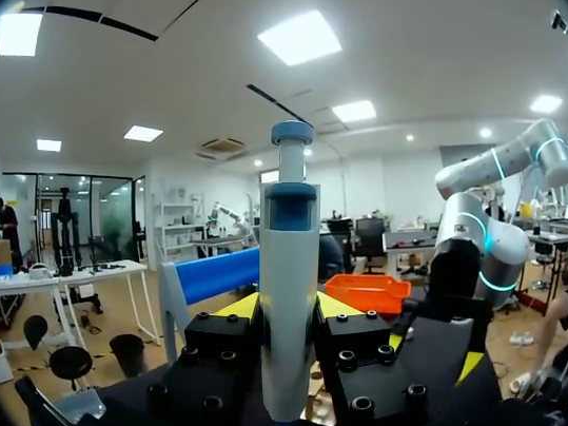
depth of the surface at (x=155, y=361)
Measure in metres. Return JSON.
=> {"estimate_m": 1.27}
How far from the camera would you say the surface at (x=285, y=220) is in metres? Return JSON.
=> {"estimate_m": 0.08}
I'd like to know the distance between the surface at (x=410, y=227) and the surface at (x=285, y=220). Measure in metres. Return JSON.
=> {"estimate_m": 4.05}
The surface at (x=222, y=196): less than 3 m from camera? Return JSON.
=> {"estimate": false}
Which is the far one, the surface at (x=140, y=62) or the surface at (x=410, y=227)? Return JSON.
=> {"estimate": "surface at (x=410, y=227)"}
